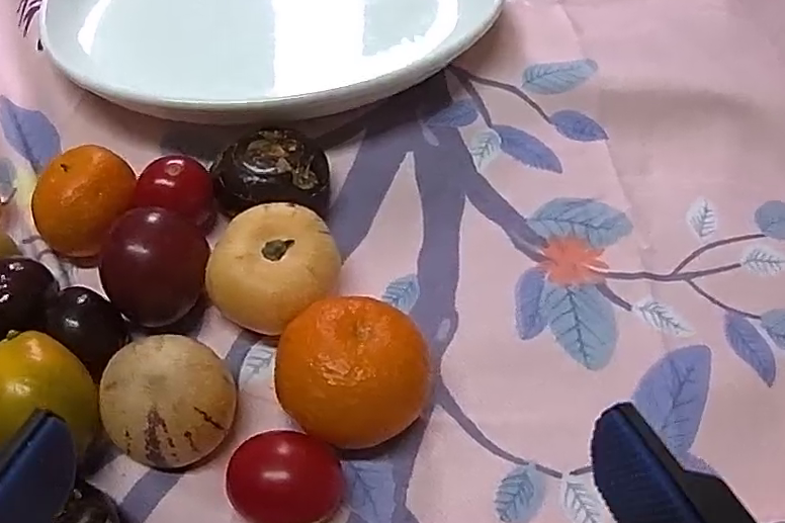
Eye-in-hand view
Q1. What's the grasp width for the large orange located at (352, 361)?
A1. approx. 4.5 centimetres

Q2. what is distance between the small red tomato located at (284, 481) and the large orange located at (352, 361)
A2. approx. 3.8 centimetres

